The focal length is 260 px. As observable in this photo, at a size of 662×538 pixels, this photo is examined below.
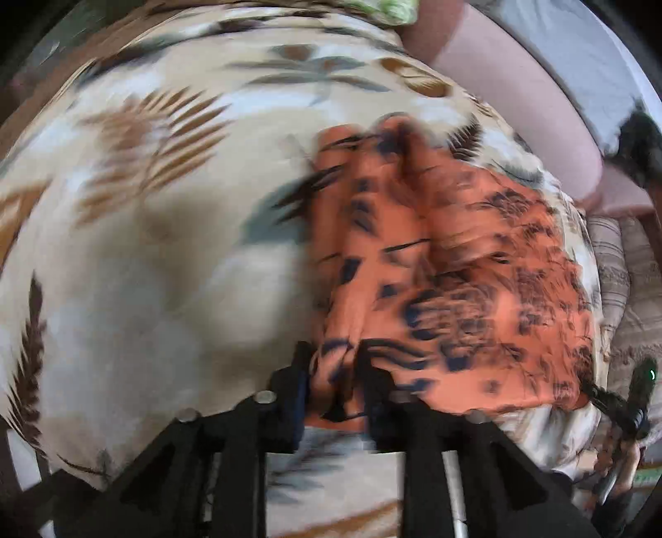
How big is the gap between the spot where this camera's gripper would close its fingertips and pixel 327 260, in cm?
4.8

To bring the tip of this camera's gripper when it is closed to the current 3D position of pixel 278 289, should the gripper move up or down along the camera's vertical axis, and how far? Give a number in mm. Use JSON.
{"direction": "up", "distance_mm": 32}

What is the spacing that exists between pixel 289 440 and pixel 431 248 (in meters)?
0.13

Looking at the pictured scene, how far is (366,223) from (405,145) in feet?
0.27

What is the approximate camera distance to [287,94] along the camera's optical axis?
0.17 metres

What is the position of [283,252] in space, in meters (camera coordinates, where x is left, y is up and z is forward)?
(0.025, 0.018, 0.134)

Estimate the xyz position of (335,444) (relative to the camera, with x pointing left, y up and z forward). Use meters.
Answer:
(-0.003, -0.088, 0.121)

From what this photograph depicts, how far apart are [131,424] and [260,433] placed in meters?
0.09

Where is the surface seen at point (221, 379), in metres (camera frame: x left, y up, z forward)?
(0.051, -0.045, 0.107)

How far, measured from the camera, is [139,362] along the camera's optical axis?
91 mm

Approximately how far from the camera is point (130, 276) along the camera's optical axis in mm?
98

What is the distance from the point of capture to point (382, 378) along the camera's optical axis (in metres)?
0.09

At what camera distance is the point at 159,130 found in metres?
0.13

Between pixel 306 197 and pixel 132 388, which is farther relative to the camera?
pixel 306 197

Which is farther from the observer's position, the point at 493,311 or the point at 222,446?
the point at 493,311

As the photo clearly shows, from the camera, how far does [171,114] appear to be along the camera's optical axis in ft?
0.44

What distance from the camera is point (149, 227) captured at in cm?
10.8

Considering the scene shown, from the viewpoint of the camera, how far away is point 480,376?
0.13m

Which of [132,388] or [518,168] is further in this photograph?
[518,168]

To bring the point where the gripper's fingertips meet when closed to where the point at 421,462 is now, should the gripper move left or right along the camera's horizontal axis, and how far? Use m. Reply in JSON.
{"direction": "right", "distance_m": 0.023}

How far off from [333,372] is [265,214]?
0.300 feet

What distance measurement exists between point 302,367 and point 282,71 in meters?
0.26

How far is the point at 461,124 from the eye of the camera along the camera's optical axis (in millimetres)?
270

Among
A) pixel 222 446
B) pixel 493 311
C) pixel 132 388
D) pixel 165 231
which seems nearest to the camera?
pixel 222 446

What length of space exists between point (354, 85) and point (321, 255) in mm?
213

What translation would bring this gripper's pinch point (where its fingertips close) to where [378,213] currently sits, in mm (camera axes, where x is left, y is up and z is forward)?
(-26, 73, 1)

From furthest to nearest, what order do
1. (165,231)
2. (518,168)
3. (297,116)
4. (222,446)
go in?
(518,168)
(297,116)
(165,231)
(222,446)
